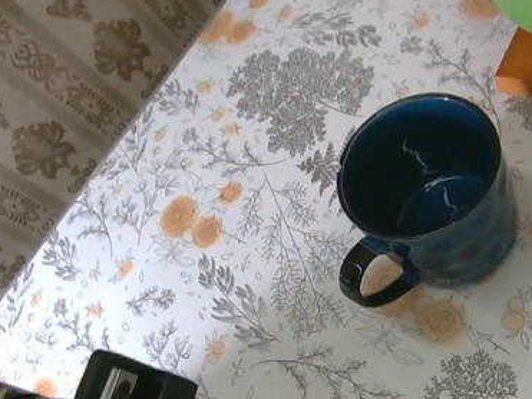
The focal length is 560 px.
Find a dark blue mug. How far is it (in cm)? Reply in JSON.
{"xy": [426, 188], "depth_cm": 36.9}
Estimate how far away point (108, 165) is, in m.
0.577
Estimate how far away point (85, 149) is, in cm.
65.2
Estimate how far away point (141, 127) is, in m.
0.576
